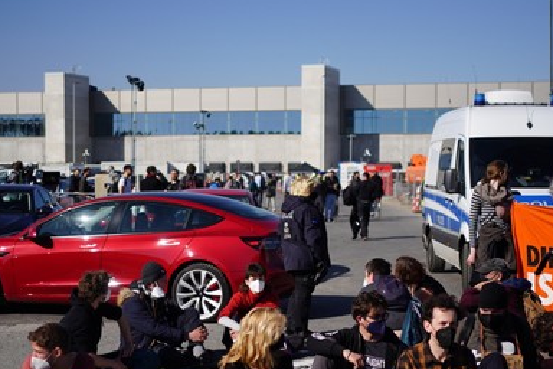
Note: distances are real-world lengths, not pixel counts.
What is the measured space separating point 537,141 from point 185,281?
572 centimetres

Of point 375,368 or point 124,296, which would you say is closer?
point 375,368

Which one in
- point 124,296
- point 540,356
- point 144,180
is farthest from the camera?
point 144,180

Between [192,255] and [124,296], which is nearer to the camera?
[124,296]

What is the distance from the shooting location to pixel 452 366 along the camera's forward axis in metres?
6.52

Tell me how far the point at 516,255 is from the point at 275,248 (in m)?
3.36

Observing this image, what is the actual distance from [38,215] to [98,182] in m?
22.6

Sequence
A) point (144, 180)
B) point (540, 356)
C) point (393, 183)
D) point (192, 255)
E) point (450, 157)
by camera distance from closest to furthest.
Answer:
point (540, 356) → point (192, 255) → point (450, 157) → point (144, 180) → point (393, 183)

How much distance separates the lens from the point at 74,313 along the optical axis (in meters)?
8.04

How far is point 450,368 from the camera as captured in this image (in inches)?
256

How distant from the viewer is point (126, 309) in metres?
9.49

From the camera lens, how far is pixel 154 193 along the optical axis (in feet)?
42.8

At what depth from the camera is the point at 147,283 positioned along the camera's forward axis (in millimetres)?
9641

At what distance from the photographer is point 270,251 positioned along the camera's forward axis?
40.5ft

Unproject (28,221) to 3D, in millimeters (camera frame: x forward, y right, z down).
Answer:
(17781, -4450, 666)

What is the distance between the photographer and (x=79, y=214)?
1290 cm

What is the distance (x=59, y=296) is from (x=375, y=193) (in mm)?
16179

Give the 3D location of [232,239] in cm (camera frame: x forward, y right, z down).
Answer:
(1229, -55, 69)

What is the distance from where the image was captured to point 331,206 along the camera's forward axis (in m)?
36.6

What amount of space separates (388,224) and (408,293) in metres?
27.2

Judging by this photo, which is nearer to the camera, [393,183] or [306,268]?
[306,268]

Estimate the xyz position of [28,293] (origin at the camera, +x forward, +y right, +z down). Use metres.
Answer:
(12.79, -3.22, 1.41)

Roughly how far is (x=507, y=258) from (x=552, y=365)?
328 cm
